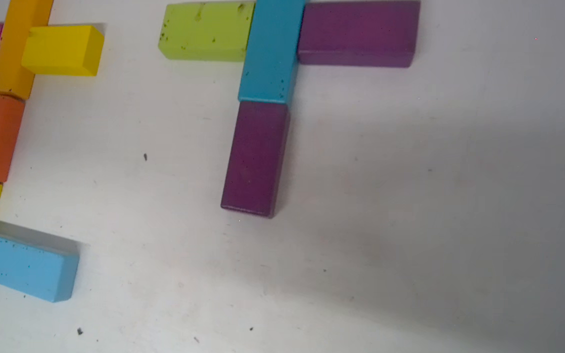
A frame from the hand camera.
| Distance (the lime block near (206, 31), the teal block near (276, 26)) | 1.7 inches |
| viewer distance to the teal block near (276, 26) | 7.9 inches |
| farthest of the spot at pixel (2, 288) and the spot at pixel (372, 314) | the spot at pixel (2, 288) |
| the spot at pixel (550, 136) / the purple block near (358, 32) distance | 3.9 inches |
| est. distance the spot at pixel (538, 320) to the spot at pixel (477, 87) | 4.1 inches |
